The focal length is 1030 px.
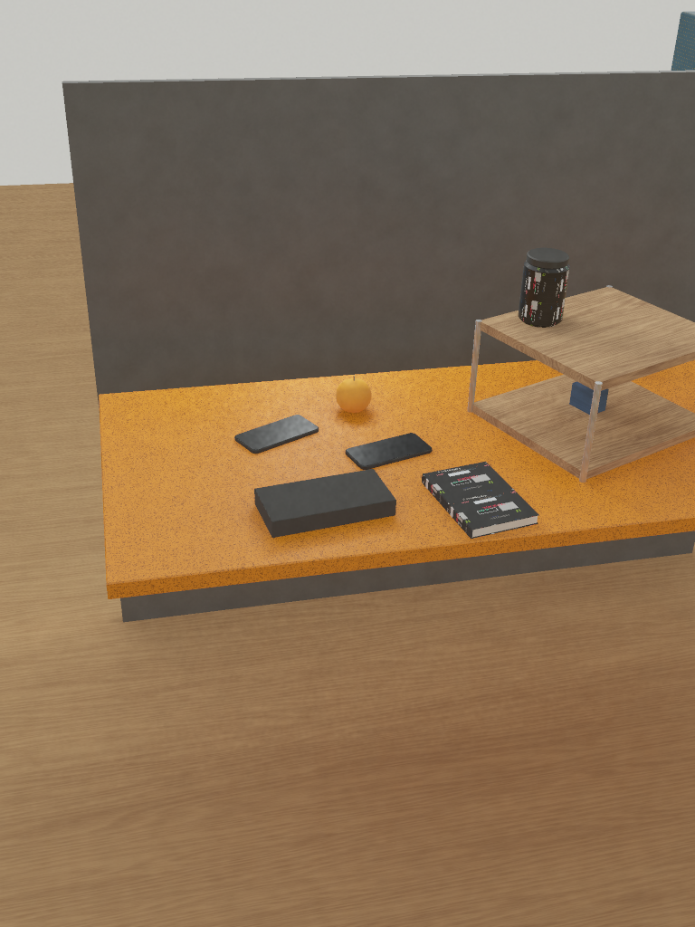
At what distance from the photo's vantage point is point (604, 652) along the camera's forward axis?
98.46 inches

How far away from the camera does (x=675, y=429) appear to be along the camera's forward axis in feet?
6.155

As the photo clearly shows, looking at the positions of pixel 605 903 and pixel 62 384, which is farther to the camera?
pixel 62 384

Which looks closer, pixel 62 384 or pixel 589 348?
pixel 589 348

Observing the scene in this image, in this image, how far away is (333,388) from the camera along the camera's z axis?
202.2cm

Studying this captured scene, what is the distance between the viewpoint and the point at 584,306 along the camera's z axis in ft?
6.336

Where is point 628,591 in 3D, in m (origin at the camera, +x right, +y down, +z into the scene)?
(0.742, 0.338, 2.711)

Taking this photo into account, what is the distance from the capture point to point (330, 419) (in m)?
1.912

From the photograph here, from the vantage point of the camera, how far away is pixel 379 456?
1783mm

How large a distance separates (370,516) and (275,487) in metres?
0.160

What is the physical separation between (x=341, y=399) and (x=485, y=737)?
33.68 inches

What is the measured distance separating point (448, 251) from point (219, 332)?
53.0 cm

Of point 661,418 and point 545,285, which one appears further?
point 661,418

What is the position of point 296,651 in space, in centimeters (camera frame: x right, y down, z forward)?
(-12.3, 45.3, 247.7)

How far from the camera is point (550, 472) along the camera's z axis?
1768 mm

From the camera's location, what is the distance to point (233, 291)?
2.179 meters

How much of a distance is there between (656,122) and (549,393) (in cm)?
68.4
